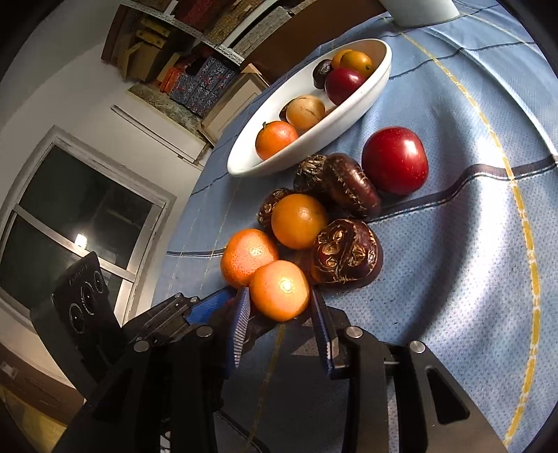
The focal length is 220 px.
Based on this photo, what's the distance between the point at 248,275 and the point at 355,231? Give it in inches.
About 3 in
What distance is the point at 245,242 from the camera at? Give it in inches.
About 6 in
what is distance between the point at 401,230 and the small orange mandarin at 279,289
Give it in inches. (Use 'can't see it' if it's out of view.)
About 3 in
